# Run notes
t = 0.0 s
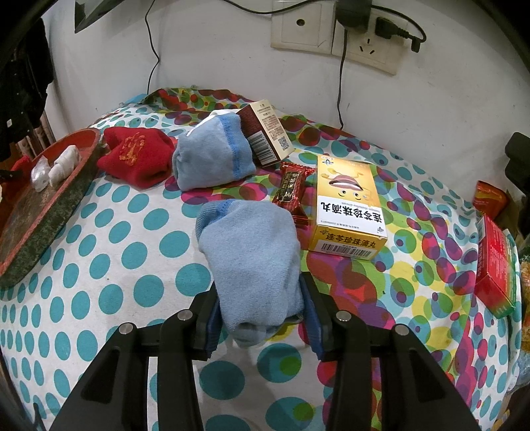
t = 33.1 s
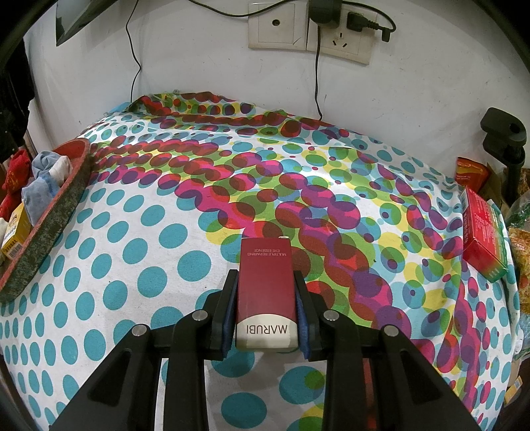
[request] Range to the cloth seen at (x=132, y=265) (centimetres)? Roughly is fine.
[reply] 13 cm
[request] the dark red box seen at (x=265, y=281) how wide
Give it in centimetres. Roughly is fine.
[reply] 3 cm
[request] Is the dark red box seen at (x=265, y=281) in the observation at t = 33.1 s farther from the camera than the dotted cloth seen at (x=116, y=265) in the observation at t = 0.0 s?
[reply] No
